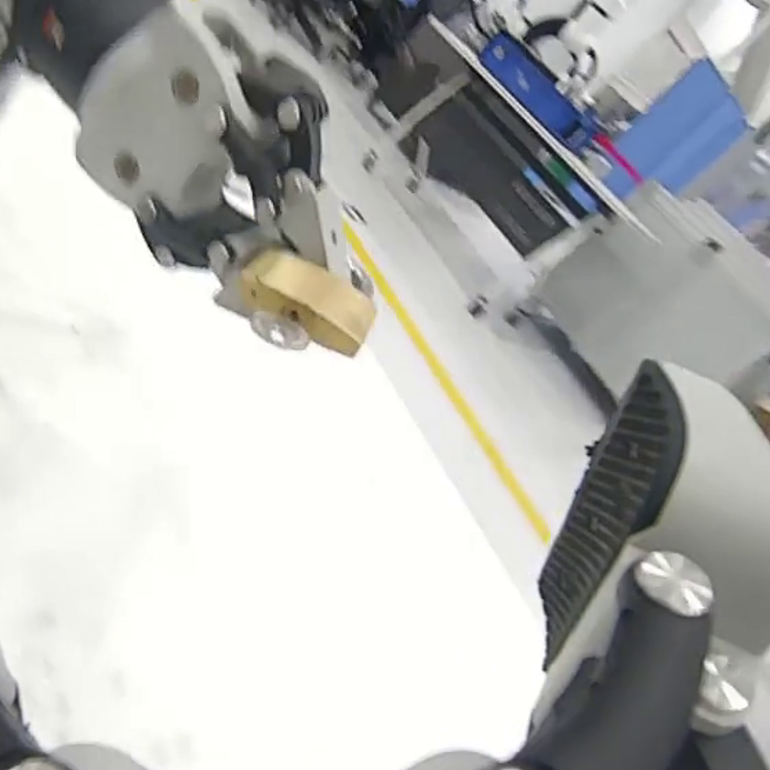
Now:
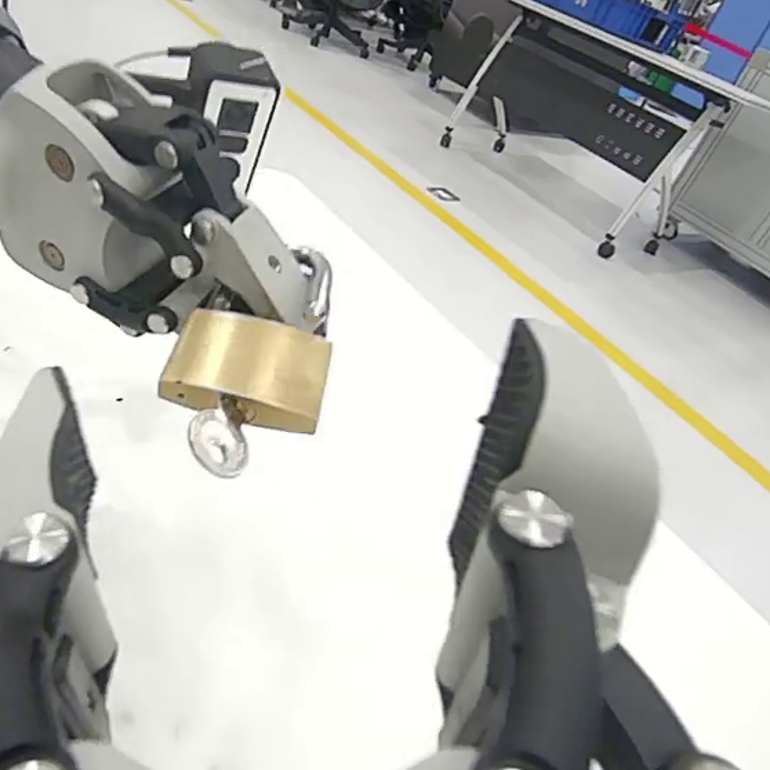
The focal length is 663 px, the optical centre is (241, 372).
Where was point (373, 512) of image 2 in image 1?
[285, 481]
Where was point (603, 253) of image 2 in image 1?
[473, 311]
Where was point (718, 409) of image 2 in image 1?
[526, 471]
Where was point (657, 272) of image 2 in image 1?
[511, 342]
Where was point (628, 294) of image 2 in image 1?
[482, 353]
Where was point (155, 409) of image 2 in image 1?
[114, 340]
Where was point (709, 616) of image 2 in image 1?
[519, 627]
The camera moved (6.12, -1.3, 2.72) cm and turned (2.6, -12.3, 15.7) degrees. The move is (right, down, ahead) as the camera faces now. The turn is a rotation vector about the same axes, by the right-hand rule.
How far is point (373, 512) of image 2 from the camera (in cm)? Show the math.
In image 1: (285, 481)
Lens distortion: small
With the camera's turn undone = (285, 481) rotated by (-2.6, 12.3, -15.7) degrees = (466, 480)
Disparity in x = 466 - 373 = 93 px
Pixels from centre = 466 - 241 = 225 px
Depth = (focal length * move right - pixels from centre * move ahead) / disparity = (663 * 6.12 - 225 * 2.72) / 93 = (4057.56 - 612) / 93 = 3445.56 / 93 = 37.0 cm
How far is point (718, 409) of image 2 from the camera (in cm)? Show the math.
In image 1: (526, 471)
Lens distortion: too large to triangulate
Estimated depth ≈ 195.7 cm
